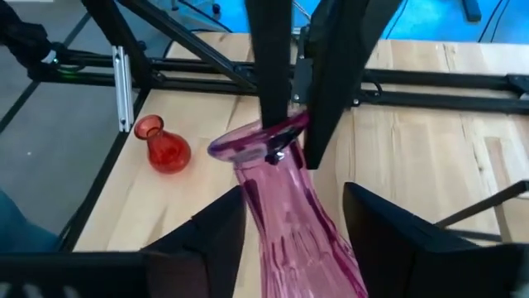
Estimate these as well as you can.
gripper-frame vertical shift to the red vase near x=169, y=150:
0.096 metres down.
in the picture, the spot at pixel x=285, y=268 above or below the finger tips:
Below.
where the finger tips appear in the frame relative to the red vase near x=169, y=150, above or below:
Below.
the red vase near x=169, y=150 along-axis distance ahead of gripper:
0.305 metres.
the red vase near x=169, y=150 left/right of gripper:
Left.
